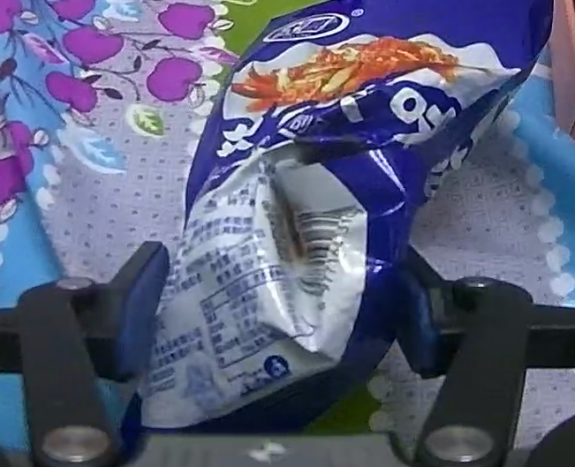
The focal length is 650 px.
distance from the surface at x=347, y=338 to the surface at x=402, y=249 is roughly 20 millimetres
The depth of the surface at x=403, y=90 is 135 millimetres.
Along the camera's viewing axis, the surface at x=185, y=129 is 209 millimetres out.
